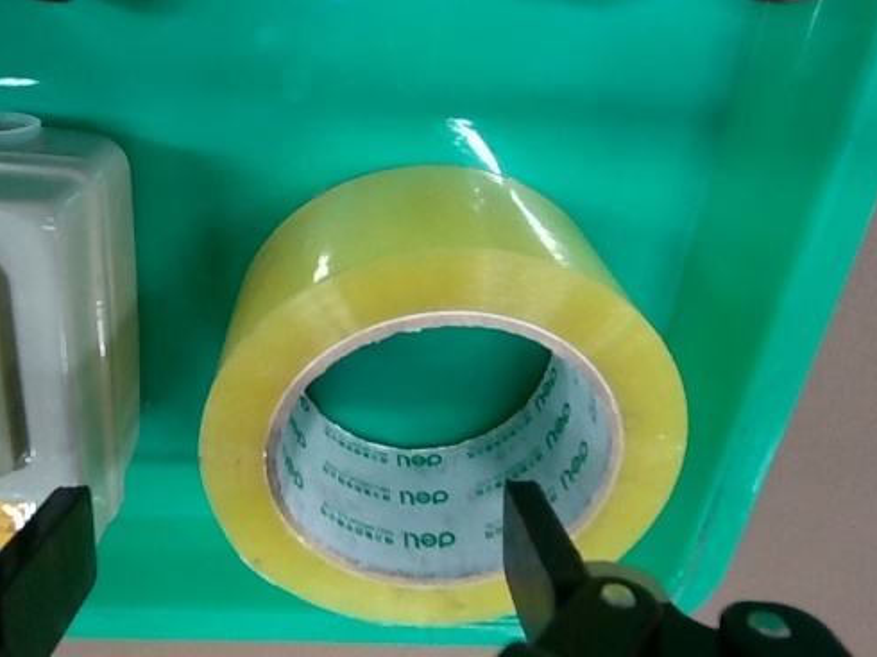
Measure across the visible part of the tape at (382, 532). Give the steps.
Actual size ≈ 10.2 cm
Edge pixels: (213, 506), (625, 297)
Size in pixels = √((625 − 213)² + (506 − 297)²) = 462 px
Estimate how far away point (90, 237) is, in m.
0.15
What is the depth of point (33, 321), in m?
0.14
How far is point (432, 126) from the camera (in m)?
0.17
